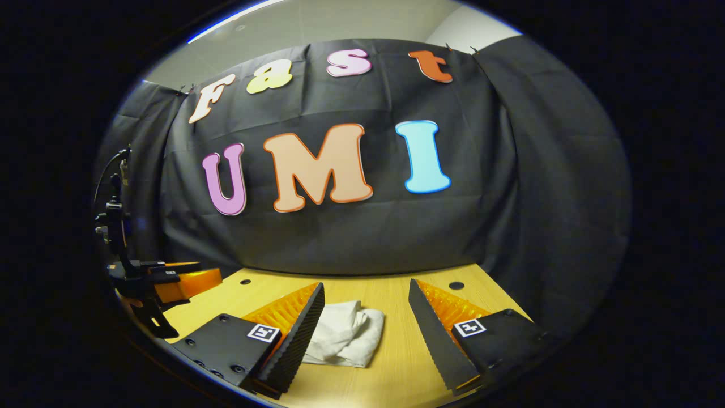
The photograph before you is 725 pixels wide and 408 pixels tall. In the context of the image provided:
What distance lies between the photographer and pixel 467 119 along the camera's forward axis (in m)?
0.485

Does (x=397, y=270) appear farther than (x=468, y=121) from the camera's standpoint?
Yes

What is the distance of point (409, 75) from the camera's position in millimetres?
481

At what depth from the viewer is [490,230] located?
59.9 cm

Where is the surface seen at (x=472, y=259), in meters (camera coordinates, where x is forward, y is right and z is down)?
(0.637, 0.455, 0.241)

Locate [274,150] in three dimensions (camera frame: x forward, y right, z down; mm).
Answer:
(556, -315, -233)

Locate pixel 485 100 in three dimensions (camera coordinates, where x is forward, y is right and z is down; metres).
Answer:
(0.451, 0.462, -0.468)

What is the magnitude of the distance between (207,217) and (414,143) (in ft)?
3.279

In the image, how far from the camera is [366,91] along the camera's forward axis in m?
0.513

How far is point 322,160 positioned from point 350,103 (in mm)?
248

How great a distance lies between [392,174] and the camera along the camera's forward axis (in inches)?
22.99

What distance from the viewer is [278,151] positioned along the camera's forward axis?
0.556 metres

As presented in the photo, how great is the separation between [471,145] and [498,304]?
569 millimetres

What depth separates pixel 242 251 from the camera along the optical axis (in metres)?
0.700

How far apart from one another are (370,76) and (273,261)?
93.1cm

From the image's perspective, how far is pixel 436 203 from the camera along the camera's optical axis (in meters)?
0.593

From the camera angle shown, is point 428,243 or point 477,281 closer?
point 477,281

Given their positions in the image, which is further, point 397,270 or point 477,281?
point 397,270

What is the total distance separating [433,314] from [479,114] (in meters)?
0.710

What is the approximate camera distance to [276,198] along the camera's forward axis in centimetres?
61.4

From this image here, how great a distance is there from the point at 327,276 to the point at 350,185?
42.4 cm
